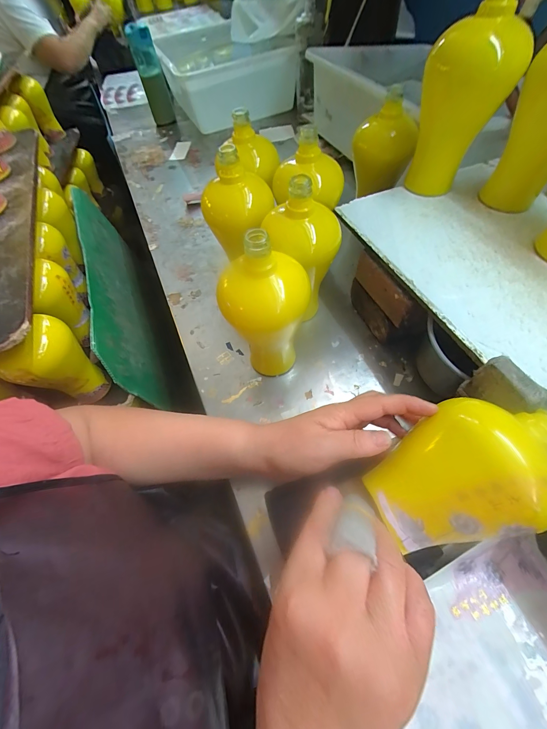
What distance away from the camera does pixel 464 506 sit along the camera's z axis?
0.199 metres

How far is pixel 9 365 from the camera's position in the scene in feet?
1.228

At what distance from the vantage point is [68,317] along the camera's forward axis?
49.7 centimetres

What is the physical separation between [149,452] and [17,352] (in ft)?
0.811

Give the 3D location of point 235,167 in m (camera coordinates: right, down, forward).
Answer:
(-0.050, -0.257, 0.374)

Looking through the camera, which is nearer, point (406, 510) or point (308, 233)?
point (406, 510)

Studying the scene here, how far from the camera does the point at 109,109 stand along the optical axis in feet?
2.765

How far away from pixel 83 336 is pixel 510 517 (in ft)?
2.165

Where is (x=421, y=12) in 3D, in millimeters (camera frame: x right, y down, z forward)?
(443, -1053, 856)

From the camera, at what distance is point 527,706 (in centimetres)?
24.7

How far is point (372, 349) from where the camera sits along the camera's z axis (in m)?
0.451

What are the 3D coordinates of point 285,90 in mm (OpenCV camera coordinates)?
(36, -813, 851)

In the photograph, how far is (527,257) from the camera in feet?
1.174

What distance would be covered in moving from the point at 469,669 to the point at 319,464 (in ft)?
0.786

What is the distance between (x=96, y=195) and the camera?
1125 millimetres

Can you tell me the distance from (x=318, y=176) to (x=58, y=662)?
0.536 meters

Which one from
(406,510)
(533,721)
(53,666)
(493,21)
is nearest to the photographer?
(53,666)

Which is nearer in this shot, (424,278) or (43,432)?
(43,432)

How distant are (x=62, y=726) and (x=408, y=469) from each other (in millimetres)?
245

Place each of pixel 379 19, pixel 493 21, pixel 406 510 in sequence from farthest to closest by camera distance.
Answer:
pixel 379 19 → pixel 493 21 → pixel 406 510

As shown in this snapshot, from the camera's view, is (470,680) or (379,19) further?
(379,19)

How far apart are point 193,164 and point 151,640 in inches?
35.71

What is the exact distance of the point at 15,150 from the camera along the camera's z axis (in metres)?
0.497
